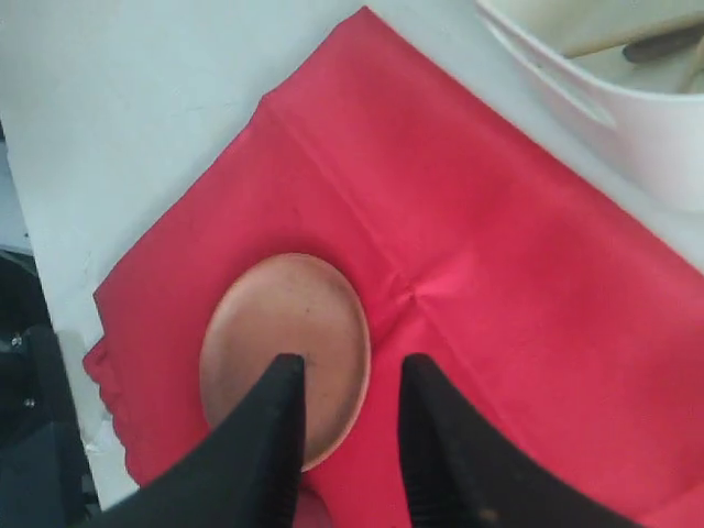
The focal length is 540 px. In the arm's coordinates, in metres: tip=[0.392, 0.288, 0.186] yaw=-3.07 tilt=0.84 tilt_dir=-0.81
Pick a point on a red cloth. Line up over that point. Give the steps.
Red cloth: pixel (496, 276)
Going straight down, the gripper lands at: (569, 392)
Error right in the picture ≈ -0.035 m
Error up in the picture ≈ 0.066 m
Picture right, in the arm's axes = (cos(yaw), sin(yaw)) = (cos(-3.07), sin(-3.07)) = (-0.997, -0.072)
Picture up, in the arm's axes = (-sin(yaw), cos(yaw)) = (0.072, -0.997)
Move = error right × picture right + error up × picture up = -0.035 × (-0.997, -0.072) + 0.066 × (0.072, -0.997) = (0.040, -0.063) m
Target = tip + move = (0.392, 0.288) + (0.040, -0.063) = (0.432, 0.225) m
Distance to move = √(0.040² + (-0.063)²) = 0.075 m
Already lined up (within 0.02 m)? 0.075 ≥ 0.02, so no
